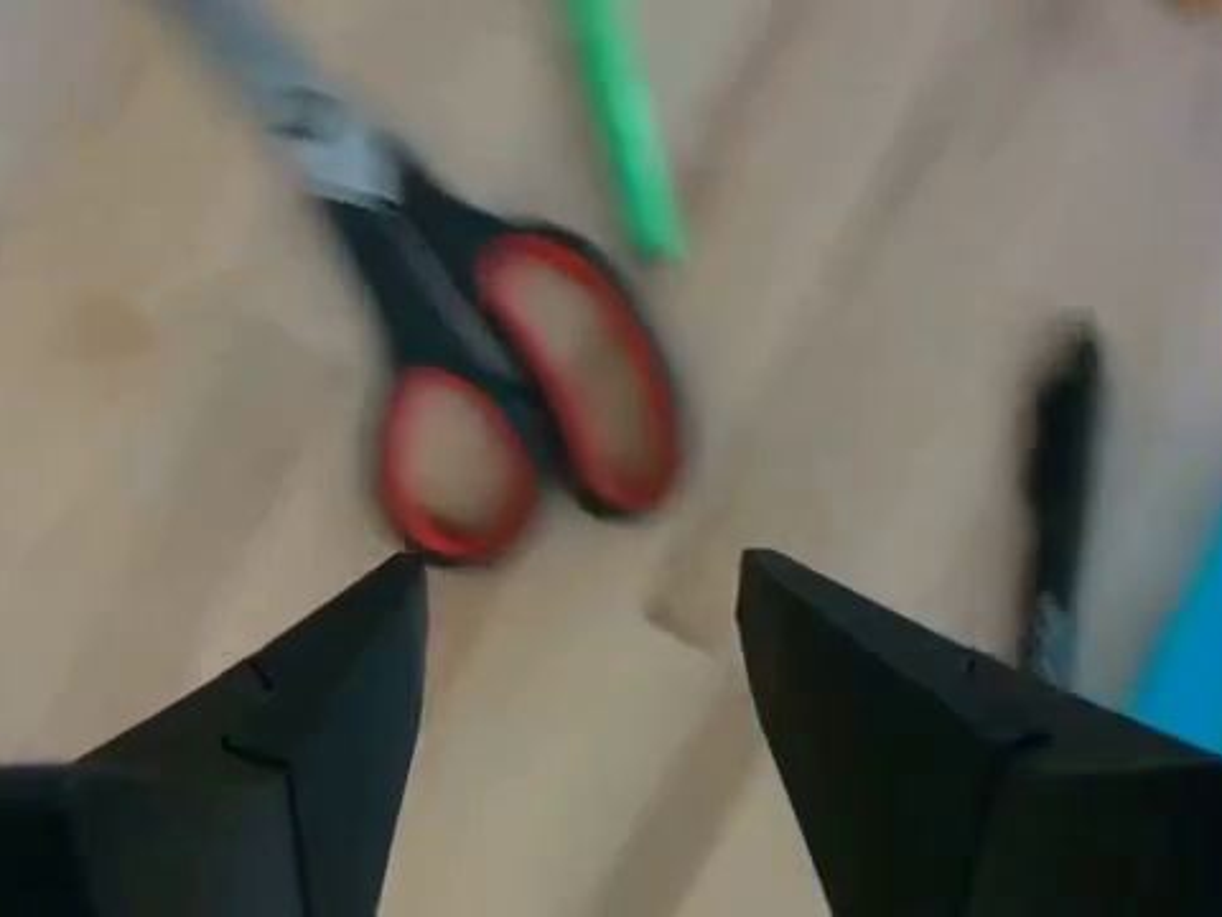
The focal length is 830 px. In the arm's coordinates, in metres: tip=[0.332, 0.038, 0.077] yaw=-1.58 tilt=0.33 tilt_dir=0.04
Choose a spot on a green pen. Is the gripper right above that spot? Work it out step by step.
Green pen: pixel (614, 72)
Spot straight below the gripper: (578, 532)
Error right in the picture ≈ 0.007 m
Error up in the picture ≈ 0.105 m
Picture right, in the arm's axes = (cos(yaw), sin(yaw)) = (cos(-1.58), sin(-1.58)) = (-0.009, -1.000)
Picture up, in the arm's axes = (-sin(yaw), cos(yaw)) = (1.000, -0.009)
Move = error right · picture right + error up · picture up = 0.007 · (-0.009, -1.000) + 0.105 · (1.000, -0.009) = (0.105, -0.008) m
Goal = tip + move = (0.332, 0.038) + (0.105, -0.008) = (0.437, 0.030) m
Length of the move = √(0.105² + (-0.008)²) = 0.105 m
Lined up (within 0.02 m)? 0.105 ≥ 0.02, so no
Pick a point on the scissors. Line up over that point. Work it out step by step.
Scissors: pixel (451, 258)
Spot straight below the gripper: (578, 532)
Error right in the picture ≈ -0.030 m
Error up in the picture ≈ 0.063 m
Picture right, in the arm's axes = (cos(yaw), sin(yaw)) = (cos(-1.58), sin(-1.58)) = (-0.009, -1.000)
Picture up, in the arm's axes = (-sin(yaw), cos(yaw)) = (1.000, -0.009)
Move = error right · picture right + error up · picture up = -0.030 · (-0.009, -1.000) + 0.063 · (1.000, -0.009) = (0.063, 0.029) m
Goal = tip + move = (0.332, 0.038) + (0.063, 0.029) = (0.395, 0.067) m
Length of the move = √(0.063² + 0.029²) = 0.069 m
Already lined up (within 0.02 m)? 0.069 ≥ 0.02, so no
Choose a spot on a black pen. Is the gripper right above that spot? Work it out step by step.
Black pen: pixel (1073, 380)
Spot straight below the gripper: (578, 532)
Error right in the picture ≈ 0.117 m
Error up in the picture ≈ 0.036 m
Picture right, in the arm's axes = (cos(yaw), sin(yaw)) = (cos(-1.58), sin(-1.58)) = (-0.009, -1.000)
Picture up, in the arm's axes = (-sin(yaw), cos(yaw)) = (1.000, -0.009)
Move = error right · picture right + error up · picture up = 0.117 · (-0.009, -1.000) + 0.036 · (1.000, -0.009) = (0.035, -0.117) m
Goal = tip + move = (0.332, 0.038) + (0.035, -0.117) = (0.367, -0.079) m
Length of the move = √(0.035² + (-0.117)²) = 0.122 m
Lined up (within 0.02 m)? 0.122 ≥ 0.02, so no
